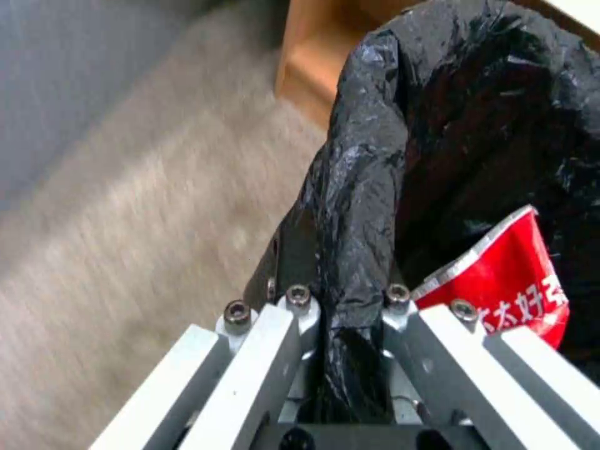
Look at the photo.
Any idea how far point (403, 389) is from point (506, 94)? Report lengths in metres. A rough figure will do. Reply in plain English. I'd say 0.15 m.
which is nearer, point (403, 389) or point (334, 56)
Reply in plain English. I'd say point (403, 389).
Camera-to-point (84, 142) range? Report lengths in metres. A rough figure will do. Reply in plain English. It's 0.42 m away.
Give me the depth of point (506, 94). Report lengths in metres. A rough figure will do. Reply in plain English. Around 0.17 m.
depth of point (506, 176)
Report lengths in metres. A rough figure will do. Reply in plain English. Looks like 0.21 m.
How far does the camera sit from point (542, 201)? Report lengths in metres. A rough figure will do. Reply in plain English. 0.20 m or so.
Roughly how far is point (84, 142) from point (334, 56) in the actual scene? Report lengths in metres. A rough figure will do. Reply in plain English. ~0.43 m
